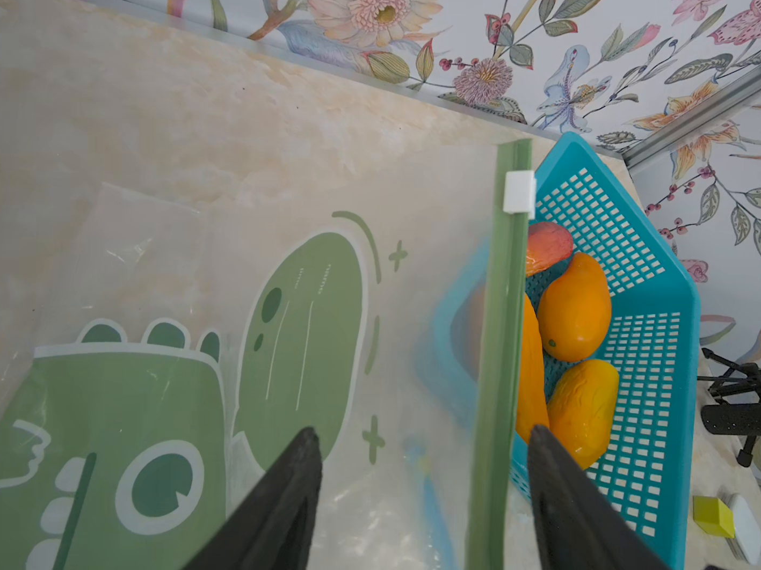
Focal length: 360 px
the depth at the basket at pixel 651,344 in centimetres? 43.2 centimetres
Would a move to the left bring the gripper in line with the basket at pixel 651,344? (Y/N) N
